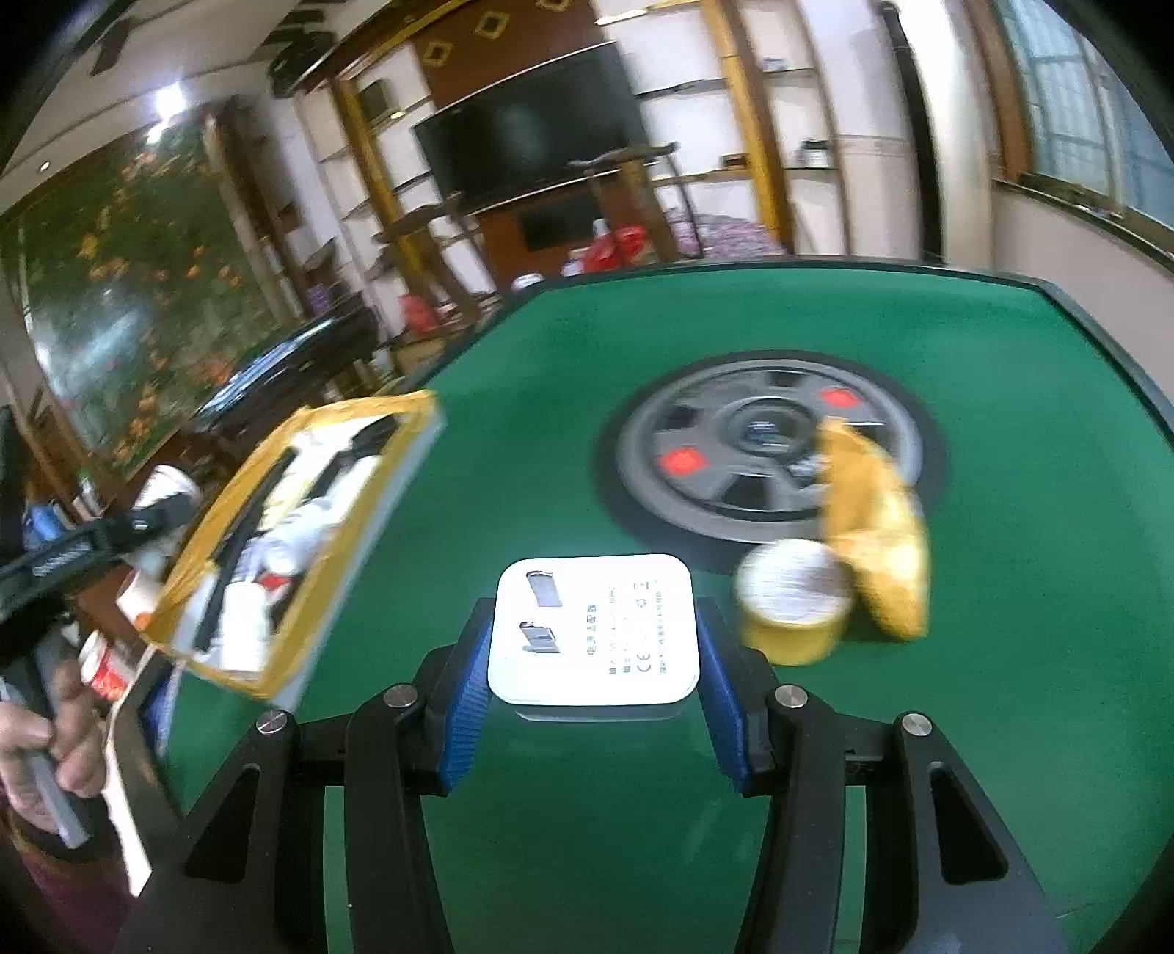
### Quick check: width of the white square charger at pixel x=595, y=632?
1.9 inches

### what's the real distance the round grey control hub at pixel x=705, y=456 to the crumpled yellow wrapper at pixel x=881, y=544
5.4 inches

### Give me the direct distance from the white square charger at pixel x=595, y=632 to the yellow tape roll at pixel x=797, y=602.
3.2 inches

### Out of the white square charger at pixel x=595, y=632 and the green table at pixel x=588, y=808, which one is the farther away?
The green table

